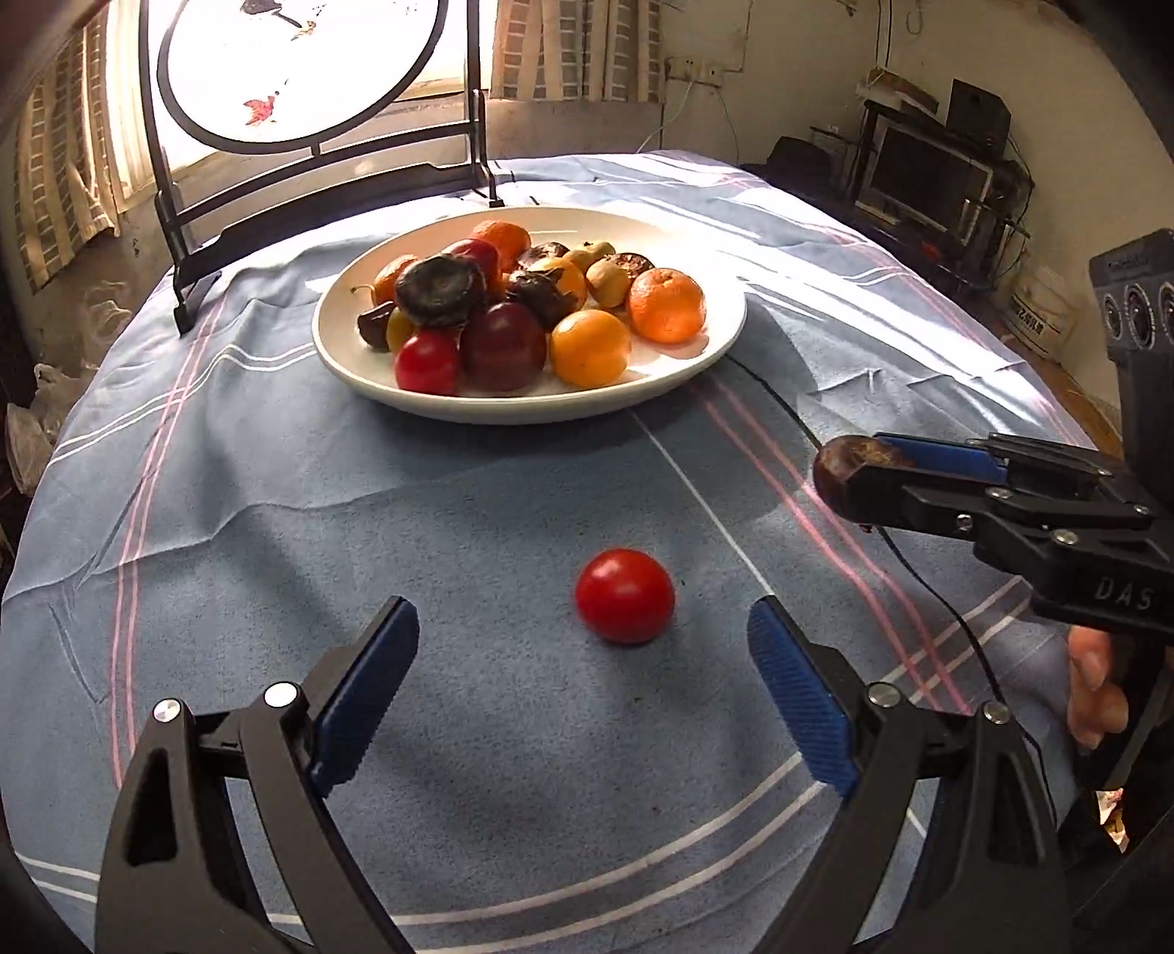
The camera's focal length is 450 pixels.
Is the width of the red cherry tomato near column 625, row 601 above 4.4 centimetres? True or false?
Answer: False.
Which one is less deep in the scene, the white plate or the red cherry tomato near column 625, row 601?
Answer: The red cherry tomato.
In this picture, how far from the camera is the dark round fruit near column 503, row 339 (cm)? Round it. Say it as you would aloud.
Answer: Nineteen centimetres.
